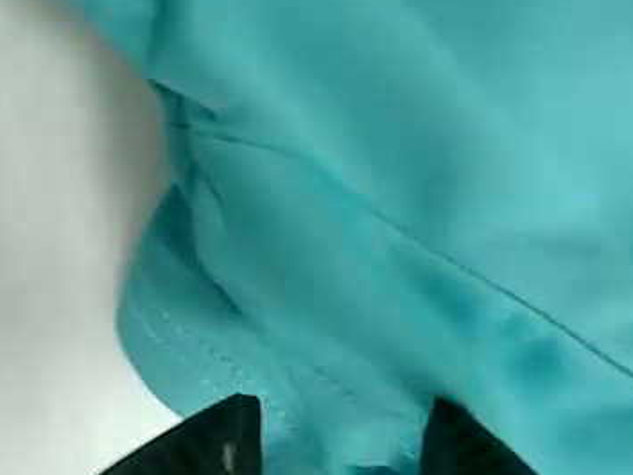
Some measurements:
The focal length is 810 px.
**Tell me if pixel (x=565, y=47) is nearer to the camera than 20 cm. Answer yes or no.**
Yes

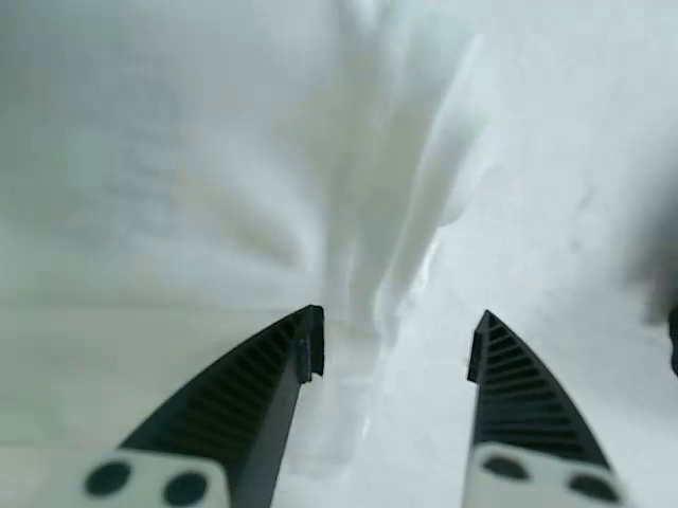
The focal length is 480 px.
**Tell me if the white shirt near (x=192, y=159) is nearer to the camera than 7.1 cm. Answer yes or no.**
No

